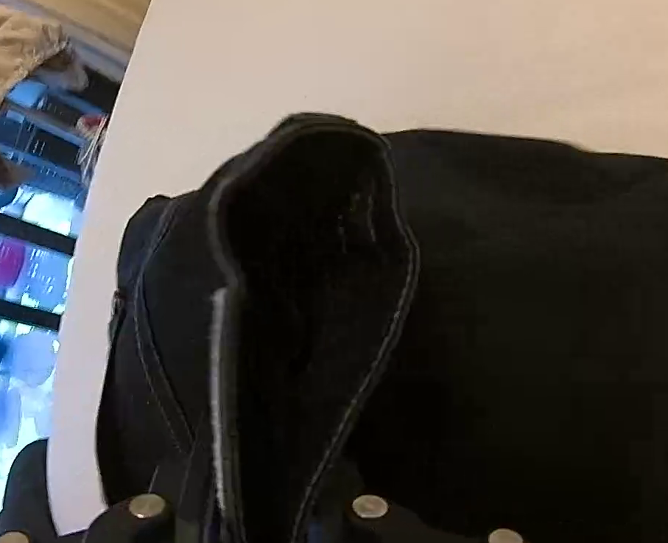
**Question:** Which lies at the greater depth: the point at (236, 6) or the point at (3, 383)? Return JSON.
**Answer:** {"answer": "point at (3, 383)"}

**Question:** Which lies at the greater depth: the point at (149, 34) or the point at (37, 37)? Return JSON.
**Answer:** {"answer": "point at (37, 37)"}

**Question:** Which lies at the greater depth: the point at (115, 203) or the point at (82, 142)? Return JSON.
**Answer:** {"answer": "point at (82, 142)"}

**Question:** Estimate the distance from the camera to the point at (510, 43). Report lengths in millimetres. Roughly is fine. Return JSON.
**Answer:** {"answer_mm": 205}

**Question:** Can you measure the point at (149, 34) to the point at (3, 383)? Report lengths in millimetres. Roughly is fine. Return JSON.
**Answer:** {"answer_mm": 2195}

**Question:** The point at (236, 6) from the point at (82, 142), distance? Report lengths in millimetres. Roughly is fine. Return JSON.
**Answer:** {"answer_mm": 969}

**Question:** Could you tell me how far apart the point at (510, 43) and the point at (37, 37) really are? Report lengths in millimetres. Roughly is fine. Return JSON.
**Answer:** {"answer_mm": 1157}

